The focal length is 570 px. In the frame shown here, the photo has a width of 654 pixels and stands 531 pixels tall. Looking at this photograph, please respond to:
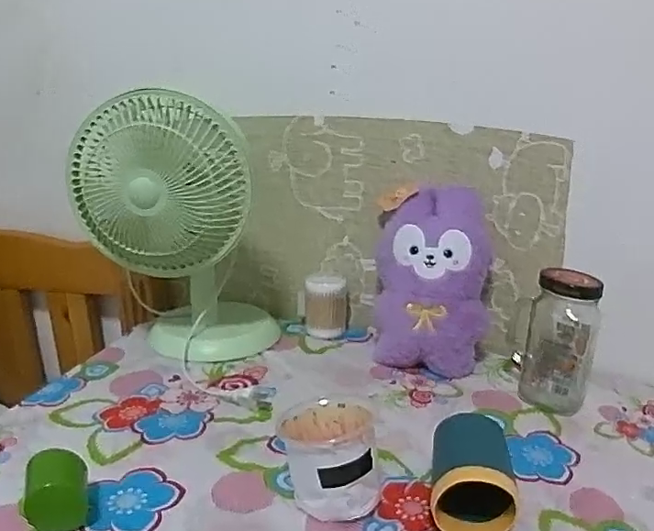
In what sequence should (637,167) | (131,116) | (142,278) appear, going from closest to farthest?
(131,116) → (637,167) → (142,278)

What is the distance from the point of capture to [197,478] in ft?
1.432

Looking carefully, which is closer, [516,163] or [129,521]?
[129,521]

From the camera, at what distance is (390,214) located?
73.4 cm

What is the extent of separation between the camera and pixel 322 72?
0.715 metres

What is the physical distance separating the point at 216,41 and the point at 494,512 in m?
0.665

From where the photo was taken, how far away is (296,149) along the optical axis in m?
0.753

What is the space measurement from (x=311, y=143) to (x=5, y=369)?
0.751 metres

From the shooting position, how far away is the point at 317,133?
739 mm

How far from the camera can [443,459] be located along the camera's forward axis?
0.405 m

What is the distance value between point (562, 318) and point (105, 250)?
0.519 meters

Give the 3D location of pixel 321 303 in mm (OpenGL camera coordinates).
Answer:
(-7, -49, -740)

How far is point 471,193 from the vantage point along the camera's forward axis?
683 millimetres

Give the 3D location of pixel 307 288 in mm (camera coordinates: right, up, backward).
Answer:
(-25, -30, -743)

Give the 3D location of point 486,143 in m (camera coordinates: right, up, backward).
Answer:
(0.202, 0.157, -0.680)

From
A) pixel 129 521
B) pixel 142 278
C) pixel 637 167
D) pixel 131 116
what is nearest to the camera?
pixel 129 521

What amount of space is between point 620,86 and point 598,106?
0.043 meters

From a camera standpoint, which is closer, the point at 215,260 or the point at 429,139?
the point at 215,260

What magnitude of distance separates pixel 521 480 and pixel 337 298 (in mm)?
359

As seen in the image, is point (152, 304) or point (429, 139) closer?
point (429, 139)

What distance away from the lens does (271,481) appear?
17.20 inches

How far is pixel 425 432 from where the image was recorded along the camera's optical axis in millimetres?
524

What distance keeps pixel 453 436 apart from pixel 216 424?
0.234 m
